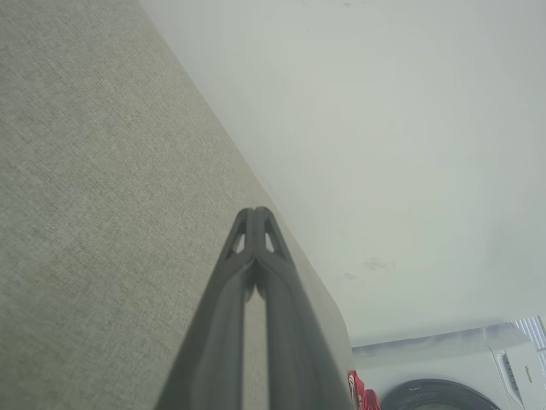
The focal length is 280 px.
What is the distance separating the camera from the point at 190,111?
0.319 meters

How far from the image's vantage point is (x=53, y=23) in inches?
7.22

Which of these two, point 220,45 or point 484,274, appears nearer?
point 220,45

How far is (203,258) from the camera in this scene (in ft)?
0.826

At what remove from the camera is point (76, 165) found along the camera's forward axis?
0.169 meters

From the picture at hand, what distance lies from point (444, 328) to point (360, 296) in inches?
15.88

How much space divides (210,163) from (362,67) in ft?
1.330

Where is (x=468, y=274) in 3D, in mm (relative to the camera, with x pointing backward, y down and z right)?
(-916, 229, 645)

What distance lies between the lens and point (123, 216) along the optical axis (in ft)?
0.625

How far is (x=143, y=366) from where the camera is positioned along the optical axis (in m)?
0.172

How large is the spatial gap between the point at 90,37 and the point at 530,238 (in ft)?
3.616

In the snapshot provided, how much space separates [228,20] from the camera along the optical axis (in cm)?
50.3

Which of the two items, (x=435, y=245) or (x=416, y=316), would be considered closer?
(x=435, y=245)

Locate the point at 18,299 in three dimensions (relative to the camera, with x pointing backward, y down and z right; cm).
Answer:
(-12.6, 4.5, -12.0)

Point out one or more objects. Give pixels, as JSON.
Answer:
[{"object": "garment", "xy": [360, 393]}, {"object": "white washing machine", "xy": [471, 370]}]

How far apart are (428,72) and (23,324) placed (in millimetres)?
678

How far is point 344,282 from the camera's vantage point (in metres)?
0.980

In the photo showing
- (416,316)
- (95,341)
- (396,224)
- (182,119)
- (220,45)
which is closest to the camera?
(95,341)
